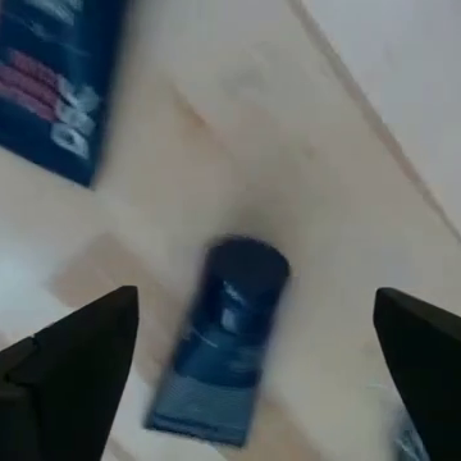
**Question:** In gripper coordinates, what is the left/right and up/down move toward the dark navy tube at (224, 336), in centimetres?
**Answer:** 0.8cm to the left and 2.3cm down

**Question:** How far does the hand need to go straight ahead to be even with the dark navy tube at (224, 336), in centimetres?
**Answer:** about 2.0cm

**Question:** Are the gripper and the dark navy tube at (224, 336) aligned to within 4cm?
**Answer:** yes

